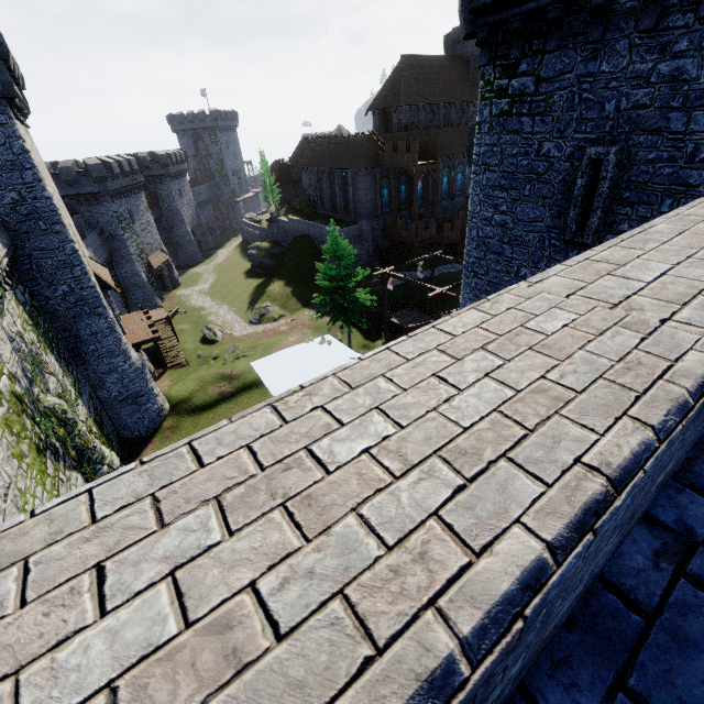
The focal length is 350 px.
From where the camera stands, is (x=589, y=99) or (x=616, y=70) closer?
(x=616, y=70)

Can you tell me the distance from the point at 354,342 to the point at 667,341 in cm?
3184

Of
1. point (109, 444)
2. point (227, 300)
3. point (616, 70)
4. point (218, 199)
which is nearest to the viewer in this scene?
point (616, 70)

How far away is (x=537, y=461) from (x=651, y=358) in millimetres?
763

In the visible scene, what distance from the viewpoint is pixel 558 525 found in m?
0.82

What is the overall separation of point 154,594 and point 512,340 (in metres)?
1.46

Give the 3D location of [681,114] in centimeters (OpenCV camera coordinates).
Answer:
(705, -507, 753)

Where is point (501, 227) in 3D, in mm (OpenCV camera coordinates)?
(5005, -4193, 11820)

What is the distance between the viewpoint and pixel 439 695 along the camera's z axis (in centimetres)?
61

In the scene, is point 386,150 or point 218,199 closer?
point 386,150

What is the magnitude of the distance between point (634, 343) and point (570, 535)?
979 mm

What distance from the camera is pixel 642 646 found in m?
1.41

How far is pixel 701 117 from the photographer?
7.31 meters

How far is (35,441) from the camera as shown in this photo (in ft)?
38.4

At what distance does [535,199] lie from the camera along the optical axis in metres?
10.6

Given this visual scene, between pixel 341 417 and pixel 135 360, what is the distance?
89.2 ft

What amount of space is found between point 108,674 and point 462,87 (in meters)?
63.6

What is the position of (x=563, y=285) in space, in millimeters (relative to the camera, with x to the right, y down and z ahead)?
(1173, -369, 1949)

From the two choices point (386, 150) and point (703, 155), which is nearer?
point (703, 155)

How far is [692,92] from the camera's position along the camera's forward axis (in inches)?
287

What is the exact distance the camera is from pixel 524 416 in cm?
112

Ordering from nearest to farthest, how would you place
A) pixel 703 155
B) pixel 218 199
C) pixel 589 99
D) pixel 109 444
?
pixel 703 155
pixel 589 99
pixel 109 444
pixel 218 199

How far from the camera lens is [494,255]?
40.7ft
